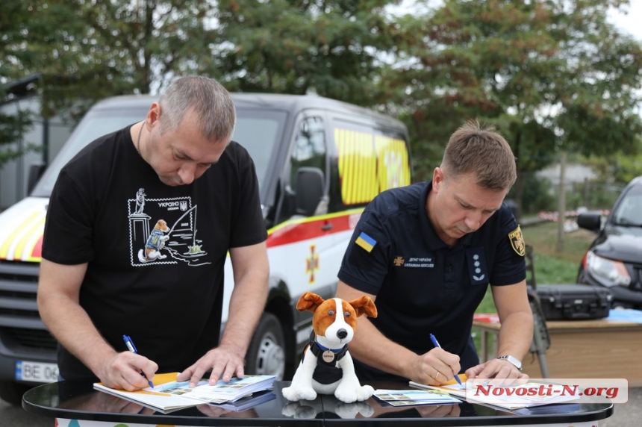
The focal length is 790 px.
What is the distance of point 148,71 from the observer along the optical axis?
12219mm

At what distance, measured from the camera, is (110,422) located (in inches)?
85.9

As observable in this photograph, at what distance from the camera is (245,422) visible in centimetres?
213

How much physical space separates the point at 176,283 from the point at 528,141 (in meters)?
16.2

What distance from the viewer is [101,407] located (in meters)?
2.25

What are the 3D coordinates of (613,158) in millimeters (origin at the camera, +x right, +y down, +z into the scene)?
(9311, -1748, 25172)

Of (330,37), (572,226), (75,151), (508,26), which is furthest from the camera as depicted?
(572,226)

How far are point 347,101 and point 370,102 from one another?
373 millimetres

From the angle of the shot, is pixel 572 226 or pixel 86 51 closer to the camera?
pixel 86 51

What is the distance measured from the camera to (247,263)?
302 centimetres

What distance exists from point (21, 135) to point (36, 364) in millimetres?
7988

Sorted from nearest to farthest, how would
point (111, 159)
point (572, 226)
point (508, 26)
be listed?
point (111, 159) → point (508, 26) → point (572, 226)

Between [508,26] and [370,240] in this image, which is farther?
[508,26]

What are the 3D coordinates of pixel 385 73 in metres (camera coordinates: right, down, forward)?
(1.05, -2.28, 12.84)

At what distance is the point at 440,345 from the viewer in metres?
3.07

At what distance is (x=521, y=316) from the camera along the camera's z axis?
312cm

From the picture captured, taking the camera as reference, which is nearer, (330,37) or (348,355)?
(348,355)

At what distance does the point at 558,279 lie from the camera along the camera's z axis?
1260cm

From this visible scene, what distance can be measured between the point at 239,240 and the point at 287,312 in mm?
2789

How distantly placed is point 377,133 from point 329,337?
570 centimetres

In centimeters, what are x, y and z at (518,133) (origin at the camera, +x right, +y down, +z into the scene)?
(430, -173, 1722)

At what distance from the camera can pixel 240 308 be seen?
295 centimetres

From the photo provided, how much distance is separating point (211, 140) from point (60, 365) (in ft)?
3.56
